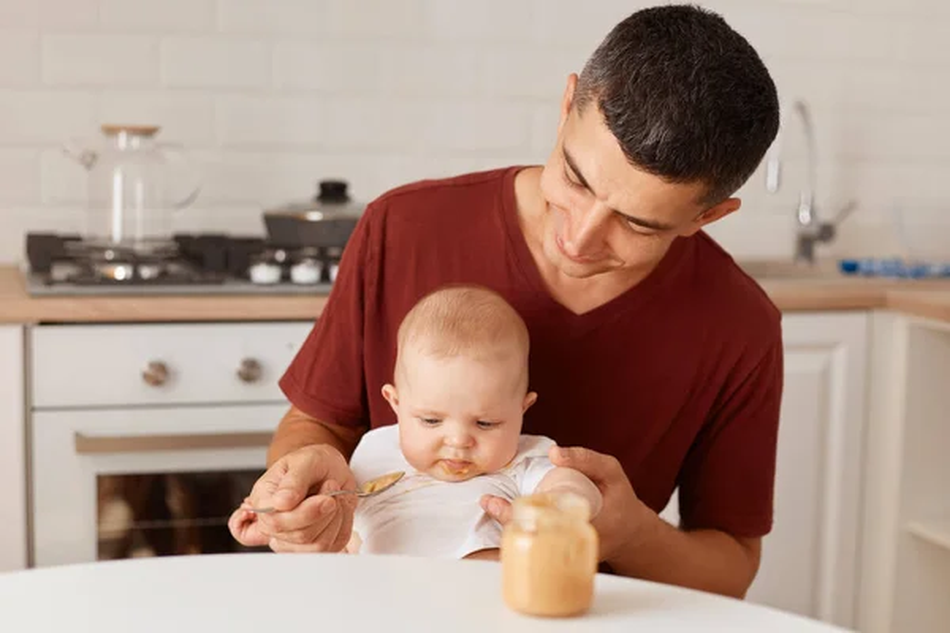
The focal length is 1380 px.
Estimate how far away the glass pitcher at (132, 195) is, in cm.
284.6
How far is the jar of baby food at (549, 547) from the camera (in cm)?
117.4
